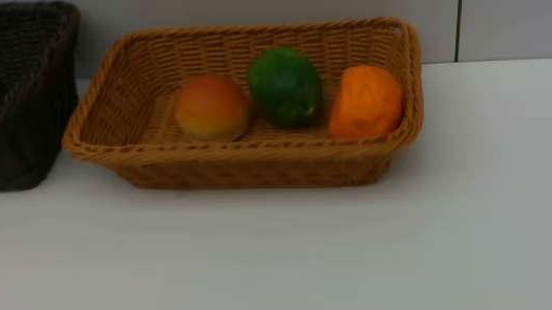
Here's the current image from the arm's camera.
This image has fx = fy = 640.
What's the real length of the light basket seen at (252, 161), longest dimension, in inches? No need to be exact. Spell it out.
Twelve inches.
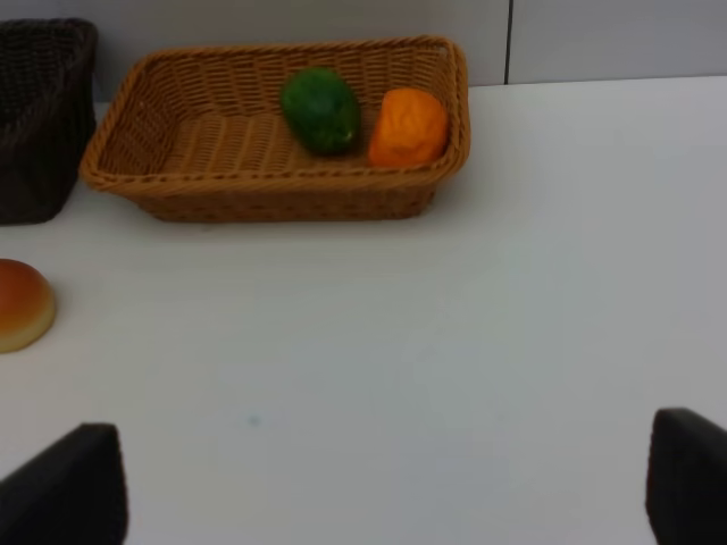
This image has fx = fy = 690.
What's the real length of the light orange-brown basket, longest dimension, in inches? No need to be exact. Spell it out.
Twelve inches.
